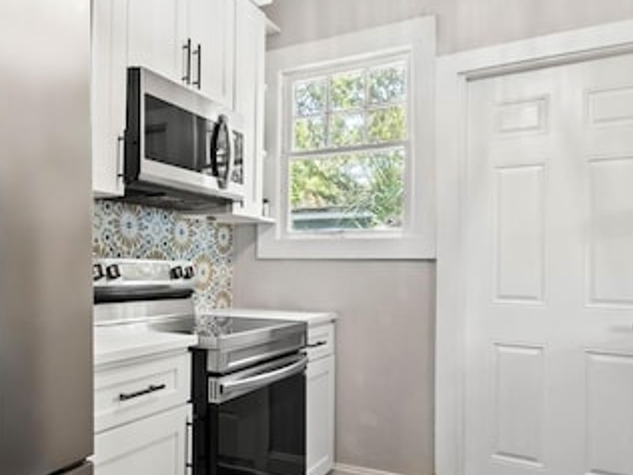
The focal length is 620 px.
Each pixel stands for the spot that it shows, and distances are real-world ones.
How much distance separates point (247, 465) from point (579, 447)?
153cm

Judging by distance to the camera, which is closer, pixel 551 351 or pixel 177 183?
pixel 177 183

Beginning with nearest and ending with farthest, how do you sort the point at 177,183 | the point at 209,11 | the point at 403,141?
the point at 177,183, the point at 209,11, the point at 403,141

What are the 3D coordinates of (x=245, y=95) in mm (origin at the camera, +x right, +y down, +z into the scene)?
(-348, -657, 2954)

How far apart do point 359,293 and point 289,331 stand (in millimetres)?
779

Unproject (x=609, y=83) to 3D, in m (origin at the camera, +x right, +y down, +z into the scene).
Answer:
(1.17, -0.61, 2.85)

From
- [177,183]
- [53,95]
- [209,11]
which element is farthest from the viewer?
[209,11]

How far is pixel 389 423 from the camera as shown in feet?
9.86

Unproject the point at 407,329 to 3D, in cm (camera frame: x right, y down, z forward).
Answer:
(42, 45, 302)

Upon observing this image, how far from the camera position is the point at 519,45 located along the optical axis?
2.94m

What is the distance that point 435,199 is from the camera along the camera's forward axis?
301 cm

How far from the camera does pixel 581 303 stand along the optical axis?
2810 mm

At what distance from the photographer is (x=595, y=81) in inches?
113

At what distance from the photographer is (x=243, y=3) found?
2.95 m

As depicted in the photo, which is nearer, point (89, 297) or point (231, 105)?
point (89, 297)

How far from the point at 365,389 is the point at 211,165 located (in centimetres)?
137

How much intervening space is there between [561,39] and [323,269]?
4.65 ft

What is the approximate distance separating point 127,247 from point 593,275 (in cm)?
196

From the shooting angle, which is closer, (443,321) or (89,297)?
(89,297)

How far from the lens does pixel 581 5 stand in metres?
2.88

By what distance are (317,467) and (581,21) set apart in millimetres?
2226

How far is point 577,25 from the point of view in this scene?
288 cm

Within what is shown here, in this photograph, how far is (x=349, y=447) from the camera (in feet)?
10.1
